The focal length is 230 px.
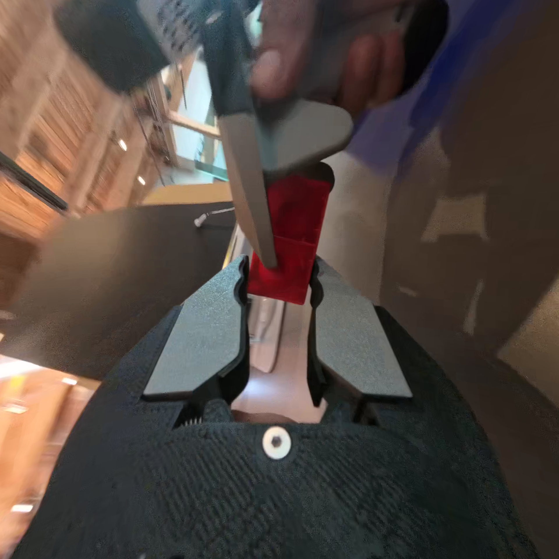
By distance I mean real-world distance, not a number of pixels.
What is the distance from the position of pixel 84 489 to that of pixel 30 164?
4.470m

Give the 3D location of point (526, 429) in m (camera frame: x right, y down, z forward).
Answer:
(0.080, 0.049, 0.076)

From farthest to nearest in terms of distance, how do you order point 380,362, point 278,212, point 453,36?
point 453,36 > point 278,212 > point 380,362

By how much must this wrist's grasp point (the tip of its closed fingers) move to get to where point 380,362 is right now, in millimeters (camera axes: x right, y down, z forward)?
(31, 40, -81)

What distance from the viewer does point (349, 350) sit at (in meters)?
0.075

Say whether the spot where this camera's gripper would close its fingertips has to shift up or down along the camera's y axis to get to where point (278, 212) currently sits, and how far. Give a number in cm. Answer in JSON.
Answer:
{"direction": "up", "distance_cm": 1.9}

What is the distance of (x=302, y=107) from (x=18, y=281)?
4701mm

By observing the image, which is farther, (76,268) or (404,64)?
(76,268)

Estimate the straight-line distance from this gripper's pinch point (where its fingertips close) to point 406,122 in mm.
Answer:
140

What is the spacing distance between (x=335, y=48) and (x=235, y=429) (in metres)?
0.168

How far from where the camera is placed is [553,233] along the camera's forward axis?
3.17 inches

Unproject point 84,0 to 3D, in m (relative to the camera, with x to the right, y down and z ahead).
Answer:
(-0.099, -0.141, 0.119)

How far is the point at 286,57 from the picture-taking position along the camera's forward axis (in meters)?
0.099

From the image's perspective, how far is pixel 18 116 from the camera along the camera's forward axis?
246.0 cm

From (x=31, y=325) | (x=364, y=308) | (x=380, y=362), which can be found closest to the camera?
(x=380, y=362)

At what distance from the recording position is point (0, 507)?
12.103ft

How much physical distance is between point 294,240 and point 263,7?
102mm

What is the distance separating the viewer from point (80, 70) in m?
3.307

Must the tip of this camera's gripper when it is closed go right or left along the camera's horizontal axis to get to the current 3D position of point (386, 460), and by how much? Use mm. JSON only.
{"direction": "right", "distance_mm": 22}

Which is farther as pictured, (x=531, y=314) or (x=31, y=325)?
(x=31, y=325)

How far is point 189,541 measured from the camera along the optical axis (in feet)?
0.125

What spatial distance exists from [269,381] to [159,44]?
36.1 cm

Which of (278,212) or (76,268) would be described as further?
(76,268)

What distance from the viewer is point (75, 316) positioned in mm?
366

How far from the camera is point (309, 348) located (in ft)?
0.248

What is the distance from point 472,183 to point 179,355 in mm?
148

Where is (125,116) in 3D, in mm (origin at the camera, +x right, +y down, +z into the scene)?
(-3092, -3273, 4713)
